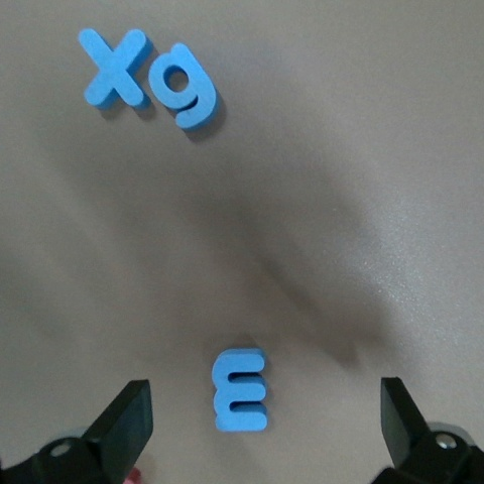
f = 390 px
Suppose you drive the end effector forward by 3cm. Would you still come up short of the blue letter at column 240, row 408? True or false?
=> false
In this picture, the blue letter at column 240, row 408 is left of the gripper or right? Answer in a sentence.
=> Measured against the claw, the blue letter at column 240, row 408 lies left.
